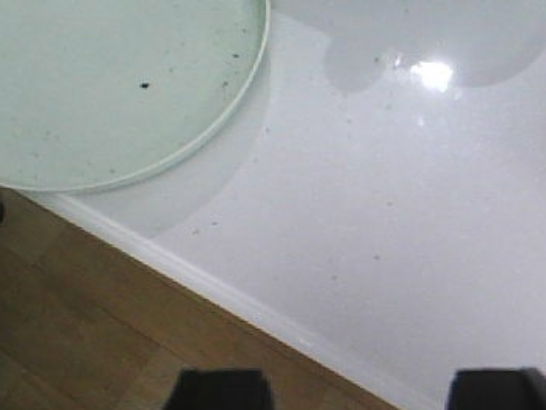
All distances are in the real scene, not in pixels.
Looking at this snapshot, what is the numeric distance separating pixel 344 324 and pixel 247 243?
59mm

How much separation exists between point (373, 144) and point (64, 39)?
172 millimetres

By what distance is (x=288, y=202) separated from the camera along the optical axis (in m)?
0.362

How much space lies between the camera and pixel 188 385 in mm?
105

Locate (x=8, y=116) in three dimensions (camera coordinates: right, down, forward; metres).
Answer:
(-0.131, -0.044, 0.401)

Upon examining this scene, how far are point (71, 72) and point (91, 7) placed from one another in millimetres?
41

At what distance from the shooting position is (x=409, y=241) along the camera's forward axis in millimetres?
346

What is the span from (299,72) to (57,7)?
13.8 centimetres

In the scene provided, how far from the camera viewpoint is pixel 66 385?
1219 millimetres

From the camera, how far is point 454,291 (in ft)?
1.093

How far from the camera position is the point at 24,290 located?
1.298 meters

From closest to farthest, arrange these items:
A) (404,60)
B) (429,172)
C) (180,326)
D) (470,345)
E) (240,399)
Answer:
(240,399), (470,345), (429,172), (404,60), (180,326)

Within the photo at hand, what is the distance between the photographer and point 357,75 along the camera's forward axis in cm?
38.6

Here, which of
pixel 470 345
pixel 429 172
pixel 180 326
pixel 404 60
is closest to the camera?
pixel 470 345

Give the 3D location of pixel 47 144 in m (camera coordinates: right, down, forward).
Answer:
(-0.109, -0.029, 0.390)

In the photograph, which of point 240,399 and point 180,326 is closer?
point 240,399

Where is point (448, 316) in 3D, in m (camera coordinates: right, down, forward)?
(0.076, 0.049, 0.329)

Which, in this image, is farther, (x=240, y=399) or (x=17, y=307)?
(x=17, y=307)

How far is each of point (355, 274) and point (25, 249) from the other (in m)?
1.080

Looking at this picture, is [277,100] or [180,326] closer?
[277,100]

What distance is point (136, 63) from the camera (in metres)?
0.403

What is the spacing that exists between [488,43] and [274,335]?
18.1 centimetres

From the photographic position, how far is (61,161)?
0.384 meters
